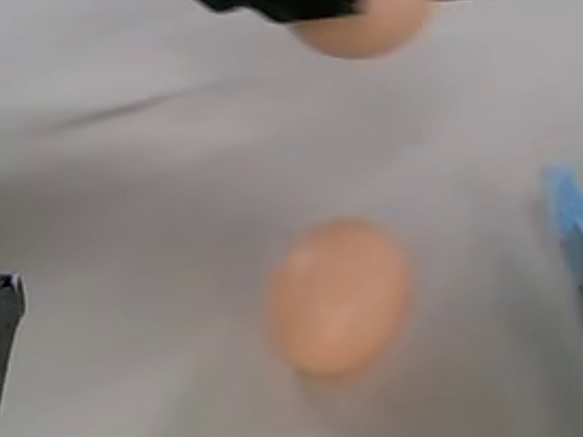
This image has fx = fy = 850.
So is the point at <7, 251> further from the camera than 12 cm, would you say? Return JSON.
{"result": true}

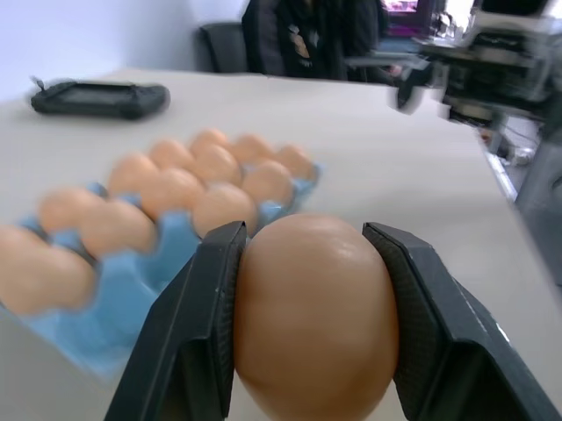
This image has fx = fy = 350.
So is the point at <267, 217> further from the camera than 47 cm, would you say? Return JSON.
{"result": false}

